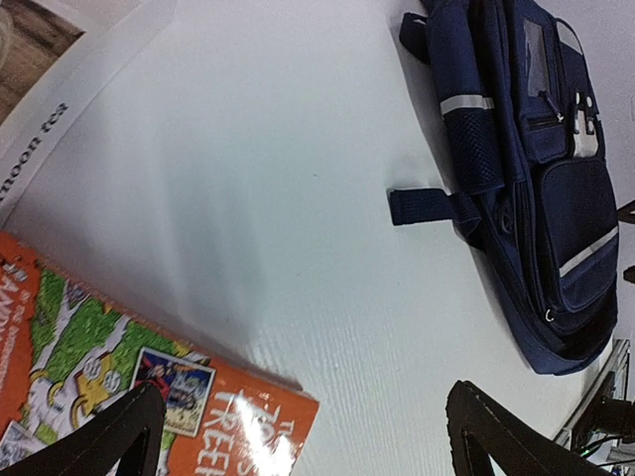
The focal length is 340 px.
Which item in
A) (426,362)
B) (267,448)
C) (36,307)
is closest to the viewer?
(36,307)

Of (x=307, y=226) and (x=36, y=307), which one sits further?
(x=307, y=226)

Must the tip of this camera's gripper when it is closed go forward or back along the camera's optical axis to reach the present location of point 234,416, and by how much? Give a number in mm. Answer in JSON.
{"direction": "forward", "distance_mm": 61}

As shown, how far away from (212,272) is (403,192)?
0.145 meters

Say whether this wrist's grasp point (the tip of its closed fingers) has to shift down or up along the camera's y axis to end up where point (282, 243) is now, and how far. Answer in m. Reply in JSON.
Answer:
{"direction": "up", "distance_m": 0.045}

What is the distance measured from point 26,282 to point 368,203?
0.213 m

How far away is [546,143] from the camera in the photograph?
0.891ft

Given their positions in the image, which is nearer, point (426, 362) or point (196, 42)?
point (196, 42)

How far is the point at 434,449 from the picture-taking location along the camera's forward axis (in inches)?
9.29

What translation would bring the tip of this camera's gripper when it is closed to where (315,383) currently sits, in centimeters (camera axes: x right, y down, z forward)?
(0.3, 4.5, 10.7)

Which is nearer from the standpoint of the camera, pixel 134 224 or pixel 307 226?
pixel 134 224

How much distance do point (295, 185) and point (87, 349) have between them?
152mm

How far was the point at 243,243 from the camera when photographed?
0.634 feet

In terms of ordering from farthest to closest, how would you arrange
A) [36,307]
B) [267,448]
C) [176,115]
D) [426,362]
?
[426,362]
[176,115]
[267,448]
[36,307]

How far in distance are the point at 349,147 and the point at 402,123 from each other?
60mm

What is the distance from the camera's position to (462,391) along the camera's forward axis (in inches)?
3.35

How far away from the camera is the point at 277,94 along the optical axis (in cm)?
21.4

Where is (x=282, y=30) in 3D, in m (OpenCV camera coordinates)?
(-0.020, -0.151, 0.222)

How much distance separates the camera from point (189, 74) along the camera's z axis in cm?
19.0

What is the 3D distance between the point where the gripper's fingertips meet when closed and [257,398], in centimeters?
8.1

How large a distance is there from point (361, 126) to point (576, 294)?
0.278 metres

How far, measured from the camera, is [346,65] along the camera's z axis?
0.242 meters

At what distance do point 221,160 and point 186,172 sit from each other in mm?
23

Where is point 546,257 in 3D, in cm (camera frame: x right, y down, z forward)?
(21.6, 2.3, 25.5)

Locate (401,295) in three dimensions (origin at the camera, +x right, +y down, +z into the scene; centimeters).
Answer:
(6.7, 4.6, 23.6)

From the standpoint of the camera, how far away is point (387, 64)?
26.1 cm

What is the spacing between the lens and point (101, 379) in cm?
13.0
